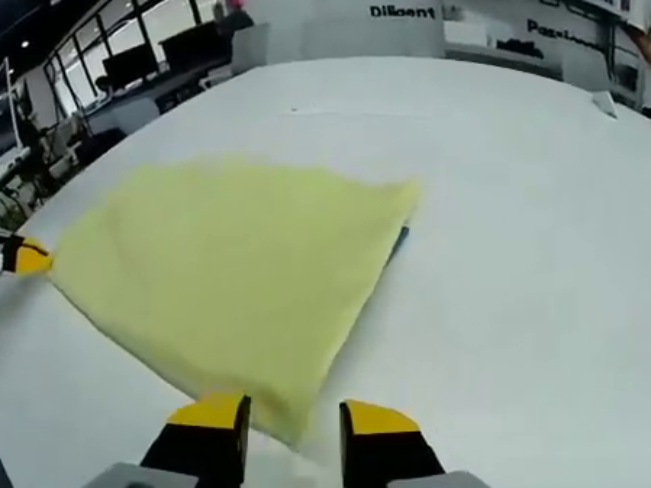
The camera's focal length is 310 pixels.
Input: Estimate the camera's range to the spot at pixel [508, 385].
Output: 4.9 inches
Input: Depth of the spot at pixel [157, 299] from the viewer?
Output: 7.9 inches
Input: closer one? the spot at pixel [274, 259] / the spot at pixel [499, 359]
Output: The spot at pixel [499, 359]
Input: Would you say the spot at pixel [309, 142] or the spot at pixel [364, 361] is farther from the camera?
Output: The spot at pixel [309, 142]
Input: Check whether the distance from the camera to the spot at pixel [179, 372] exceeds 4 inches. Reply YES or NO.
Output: YES
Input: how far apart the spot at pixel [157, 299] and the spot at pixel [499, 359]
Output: 9.0 inches
